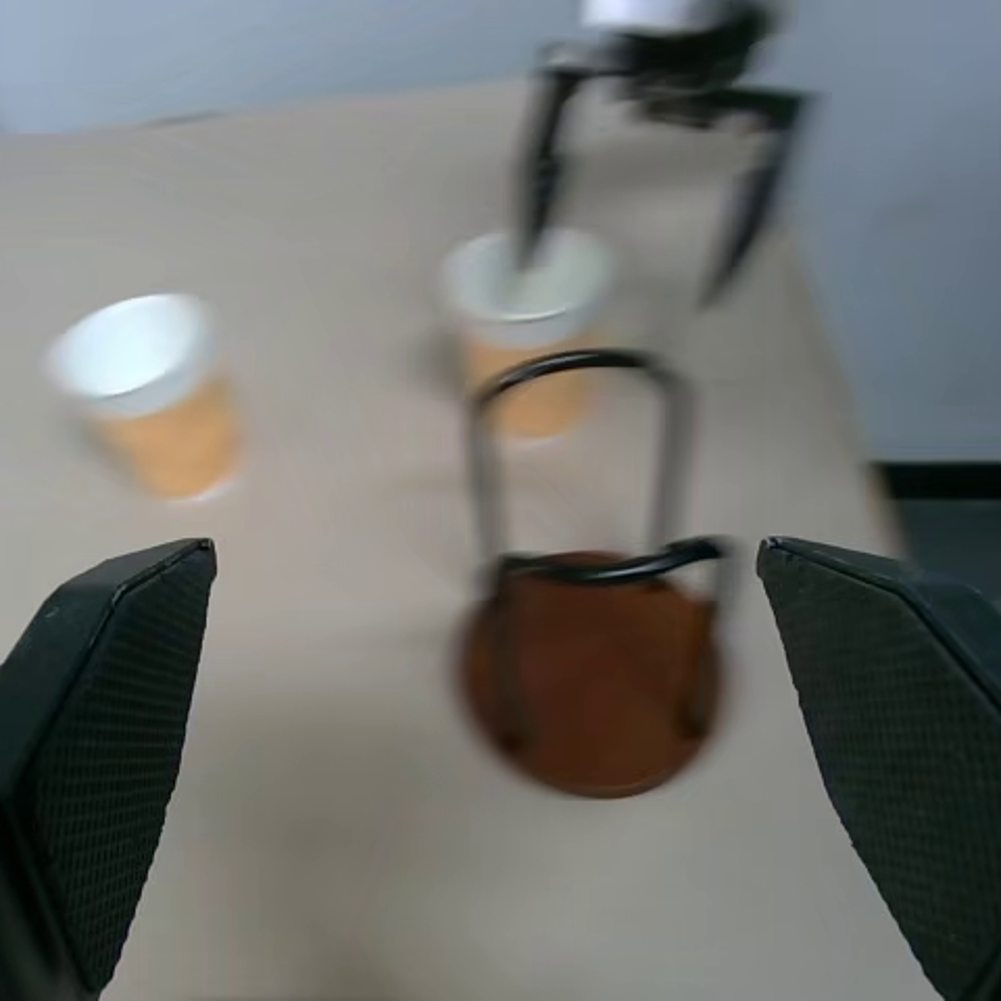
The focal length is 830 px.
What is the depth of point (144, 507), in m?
0.42
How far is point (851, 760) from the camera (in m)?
0.08
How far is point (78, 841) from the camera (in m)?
0.07
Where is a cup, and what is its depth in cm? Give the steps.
Position in the image: (159, 422)
Edges: (101, 311), (232, 471)
Apparent span = sqrt((232 - 101)**2 + (471 - 311)**2) = 207 px
Physical span ~ 9.8 cm
Depth = focal length * physical span / apparent span = 830 * 9.8 / 207 = 39.3 cm
